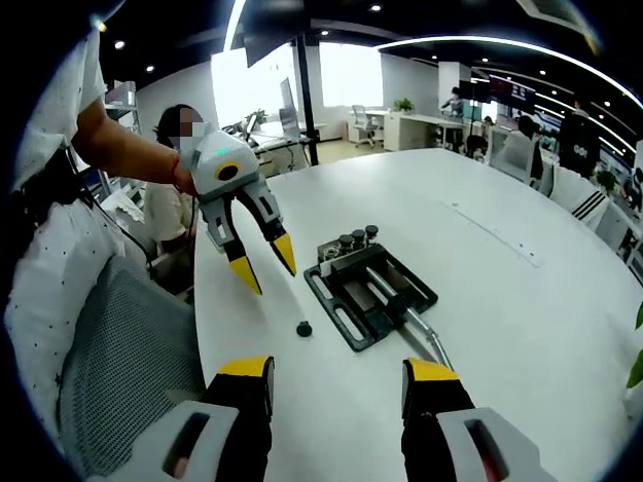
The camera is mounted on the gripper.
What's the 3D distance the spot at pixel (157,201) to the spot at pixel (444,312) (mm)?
Around 984mm.
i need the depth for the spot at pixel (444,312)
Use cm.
Close to 24.5cm.
